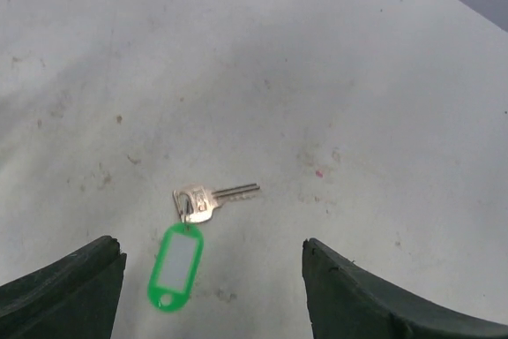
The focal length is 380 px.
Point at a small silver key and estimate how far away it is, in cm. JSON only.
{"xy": [197, 199], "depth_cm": 22.3}
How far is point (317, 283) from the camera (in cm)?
12.3
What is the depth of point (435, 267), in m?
0.242
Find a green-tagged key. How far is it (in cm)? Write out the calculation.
Location: (179, 255)
Opposite edges: (163, 309), (189, 223)
Apparent size = sqrt((189 - 163)^2 + (309 - 223)^2) = 90 px
Physical size ≈ 4.8 cm
Depth = focal length * physical size / apparent size = 380 * 4.8 / 90 = 20.3 cm
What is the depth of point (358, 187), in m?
0.252
